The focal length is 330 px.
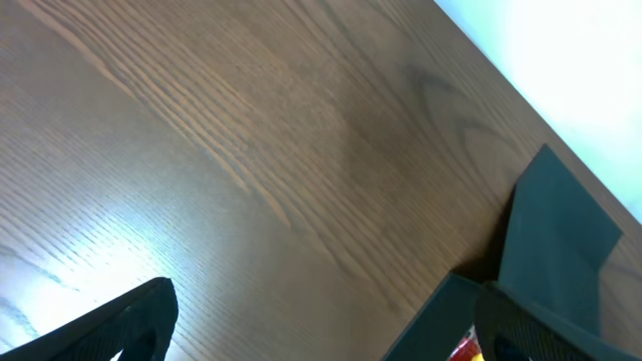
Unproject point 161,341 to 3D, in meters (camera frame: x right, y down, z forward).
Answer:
(-0.044, 0.044, 0.088)

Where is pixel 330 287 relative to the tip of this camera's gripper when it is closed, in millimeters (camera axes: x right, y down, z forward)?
(9, 96, 302)

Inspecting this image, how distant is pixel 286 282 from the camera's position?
0.385 metres

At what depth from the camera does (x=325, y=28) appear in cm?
40.2

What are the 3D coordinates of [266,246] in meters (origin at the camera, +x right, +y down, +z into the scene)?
(-0.067, 0.076, 0.380)

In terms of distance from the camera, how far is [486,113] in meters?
0.454

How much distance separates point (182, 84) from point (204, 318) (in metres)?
0.263

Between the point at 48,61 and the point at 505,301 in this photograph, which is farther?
the point at 48,61

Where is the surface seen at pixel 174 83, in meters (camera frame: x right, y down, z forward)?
(-0.167, -0.108, 0.361)

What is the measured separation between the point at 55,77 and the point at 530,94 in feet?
1.954

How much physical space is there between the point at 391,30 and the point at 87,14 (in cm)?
34.9

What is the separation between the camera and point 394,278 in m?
0.417

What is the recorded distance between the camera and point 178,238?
1.176 feet

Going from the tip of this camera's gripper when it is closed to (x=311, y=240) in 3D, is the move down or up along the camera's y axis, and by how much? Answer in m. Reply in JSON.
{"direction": "down", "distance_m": 0.037}

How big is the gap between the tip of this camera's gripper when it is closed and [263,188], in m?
0.295

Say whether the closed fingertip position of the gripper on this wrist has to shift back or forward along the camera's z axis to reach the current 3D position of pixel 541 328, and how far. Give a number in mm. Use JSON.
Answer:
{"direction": "back", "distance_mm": 28}

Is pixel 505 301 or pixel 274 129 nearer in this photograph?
pixel 505 301

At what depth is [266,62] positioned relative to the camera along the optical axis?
0.385 m

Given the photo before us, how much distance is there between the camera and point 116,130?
346 millimetres

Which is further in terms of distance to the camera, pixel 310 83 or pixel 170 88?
pixel 310 83

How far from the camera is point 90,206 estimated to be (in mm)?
339

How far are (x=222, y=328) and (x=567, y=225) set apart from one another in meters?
0.501

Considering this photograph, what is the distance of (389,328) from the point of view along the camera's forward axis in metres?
0.414

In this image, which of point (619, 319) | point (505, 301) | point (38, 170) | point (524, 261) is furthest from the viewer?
point (619, 319)

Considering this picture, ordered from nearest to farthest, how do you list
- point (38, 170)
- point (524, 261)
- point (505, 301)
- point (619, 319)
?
point (505, 301)
point (38, 170)
point (524, 261)
point (619, 319)

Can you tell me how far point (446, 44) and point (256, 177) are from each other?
1.027 ft

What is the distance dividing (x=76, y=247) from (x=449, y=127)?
0.462 metres
